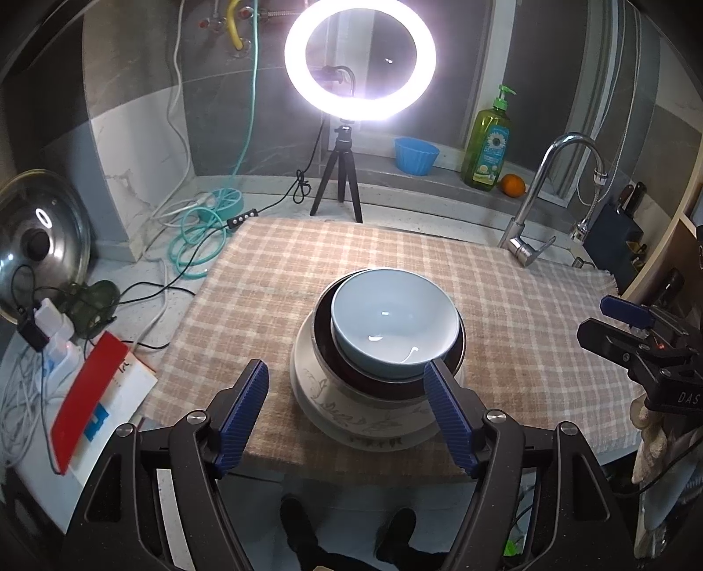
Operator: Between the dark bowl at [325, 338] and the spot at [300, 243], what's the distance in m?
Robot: Around 0.282 m.
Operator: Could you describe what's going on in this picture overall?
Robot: This looks like a kitchen counter by a window, with a stack of dishes sitting on a covered work surface. A lit ring light, a faucet, a green bottle and an orange fruit are toward the back, while cables and a metal lid are on the left. Dark gripper parts reach in from the bottom, and someone's feet show below the counter.
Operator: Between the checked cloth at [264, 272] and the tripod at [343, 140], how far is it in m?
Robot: Straight line: 0.293 m.
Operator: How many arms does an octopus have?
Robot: An octopus has eight arms.
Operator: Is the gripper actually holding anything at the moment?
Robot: No, its jaws are open and don't appear to be holding anything.
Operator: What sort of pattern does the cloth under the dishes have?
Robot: It has a checked pattern in tan, brown and pale tones.
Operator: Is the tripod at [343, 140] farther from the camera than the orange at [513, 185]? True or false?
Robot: false
